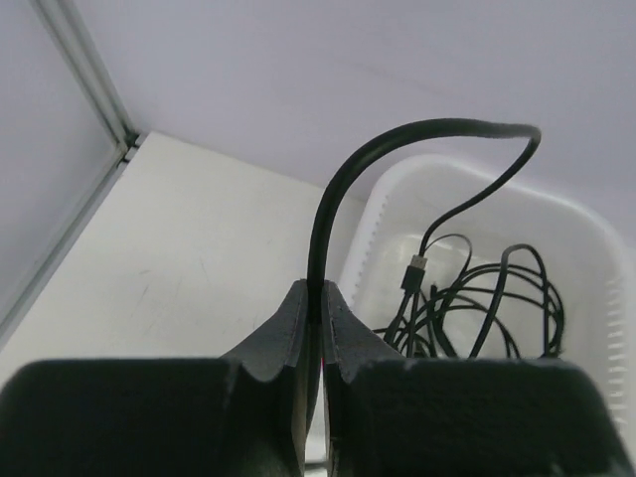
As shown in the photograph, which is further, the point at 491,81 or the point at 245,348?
the point at 491,81

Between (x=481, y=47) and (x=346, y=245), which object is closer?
(x=481, y=47)

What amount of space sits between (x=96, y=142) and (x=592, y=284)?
0.672 m

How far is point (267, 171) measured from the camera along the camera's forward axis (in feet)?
1.932

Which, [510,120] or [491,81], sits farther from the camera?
[510,120]

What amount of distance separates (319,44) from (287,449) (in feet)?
1.254

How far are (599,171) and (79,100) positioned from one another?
0.628 metres

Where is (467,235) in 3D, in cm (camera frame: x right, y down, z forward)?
(19.1, -1.3, 50.6)

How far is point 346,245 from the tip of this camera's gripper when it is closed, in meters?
0.400

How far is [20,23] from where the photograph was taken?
404 mm

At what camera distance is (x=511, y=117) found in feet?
1.230

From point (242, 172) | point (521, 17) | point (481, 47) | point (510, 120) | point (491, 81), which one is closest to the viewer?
point (521, 17)

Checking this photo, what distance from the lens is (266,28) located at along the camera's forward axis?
14.86 inches

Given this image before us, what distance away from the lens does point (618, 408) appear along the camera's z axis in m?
0.354

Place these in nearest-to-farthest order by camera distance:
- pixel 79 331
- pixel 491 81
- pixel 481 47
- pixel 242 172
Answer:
pixel 481 47
pixel 491 81
pixel 79 331
pixel 242 172

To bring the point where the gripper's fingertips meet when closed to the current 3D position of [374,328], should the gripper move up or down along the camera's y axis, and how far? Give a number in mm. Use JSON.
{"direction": "down", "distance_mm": 89}

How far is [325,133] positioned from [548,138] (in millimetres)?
242

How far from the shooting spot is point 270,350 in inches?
3.23

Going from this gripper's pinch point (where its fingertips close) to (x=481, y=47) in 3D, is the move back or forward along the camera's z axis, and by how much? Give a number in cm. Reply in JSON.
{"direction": "forward", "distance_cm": 17.7}

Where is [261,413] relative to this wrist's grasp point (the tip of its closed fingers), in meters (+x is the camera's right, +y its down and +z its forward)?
(-0.006, 0.004, -0.101)

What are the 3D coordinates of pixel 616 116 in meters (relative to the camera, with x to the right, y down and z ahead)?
(0.261, -0.113, 0.340)

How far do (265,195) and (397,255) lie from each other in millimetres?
208

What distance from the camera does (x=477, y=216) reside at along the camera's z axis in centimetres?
47.2

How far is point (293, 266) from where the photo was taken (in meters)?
0.528

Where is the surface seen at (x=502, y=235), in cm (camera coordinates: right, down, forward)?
(22.5, -1.2, 47.9)

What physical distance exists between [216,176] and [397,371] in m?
0.578

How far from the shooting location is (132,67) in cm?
48.7
